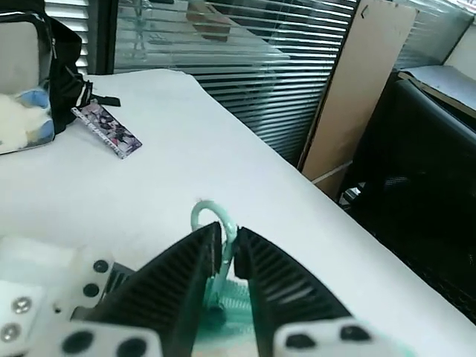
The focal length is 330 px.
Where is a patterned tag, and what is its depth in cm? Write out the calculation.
Position in the image: (107, 128)
Edge pixels: (85, 106), (131, 152)
Size in pixels = sqrt((131 - 85)^2 + (152 - 106)^2) = 65 px
Real size: about 10.3 cm
Depth = focal length * real size / size in pixels = 330 * 10.3 / 65 = 52.3 cm
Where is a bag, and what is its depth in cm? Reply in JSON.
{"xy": [30, 74], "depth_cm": 42.1}
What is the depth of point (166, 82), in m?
0.76
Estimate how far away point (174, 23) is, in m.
0.79
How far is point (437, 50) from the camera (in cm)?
175.5
